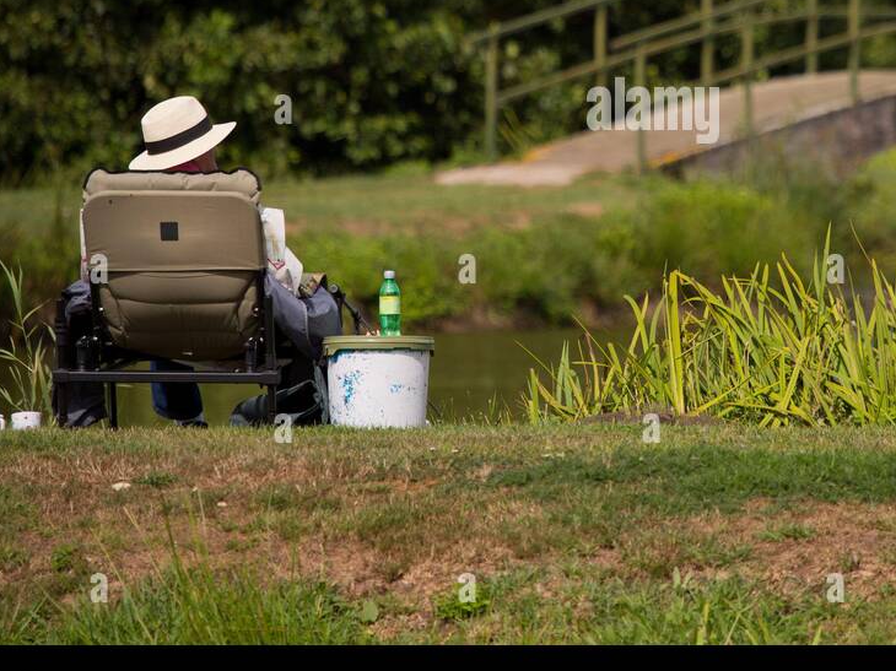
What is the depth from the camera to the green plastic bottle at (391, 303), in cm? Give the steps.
Edge pixels: (389, 269), (389, 337)
Actual size across the line of sight ≈ 25.9 cm
Size in pixels = 337 - 269 = 68 px
Focal length ≈ 2560 px
Distance from the camera = focal length × actual size / size in pixels = 2560 × 25.9 / 68 = 975.1 cm
